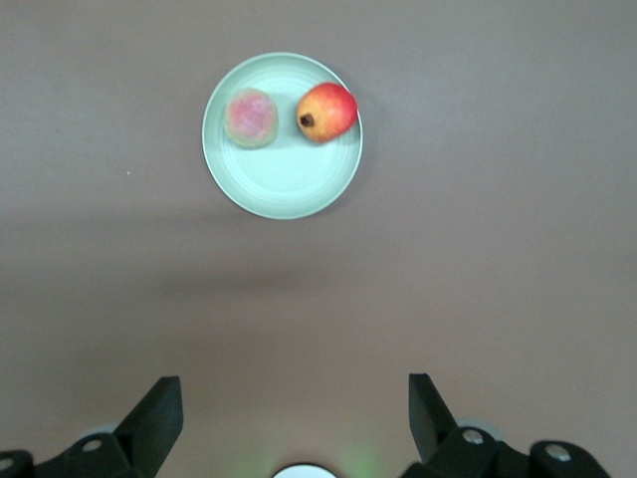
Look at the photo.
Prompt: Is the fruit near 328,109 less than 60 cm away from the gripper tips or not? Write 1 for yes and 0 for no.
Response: 1

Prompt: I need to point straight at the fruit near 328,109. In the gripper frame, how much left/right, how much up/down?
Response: 2.4 cm to the right; 18.6 cm up

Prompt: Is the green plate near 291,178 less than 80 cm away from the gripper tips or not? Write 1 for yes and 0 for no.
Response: 1

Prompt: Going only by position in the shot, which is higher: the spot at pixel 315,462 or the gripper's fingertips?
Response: the gripper's fingertips

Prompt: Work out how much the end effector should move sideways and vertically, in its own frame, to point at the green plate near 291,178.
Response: 2.9 cm to the left; 10.3 cm up

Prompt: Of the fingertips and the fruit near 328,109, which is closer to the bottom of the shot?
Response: the fingertips

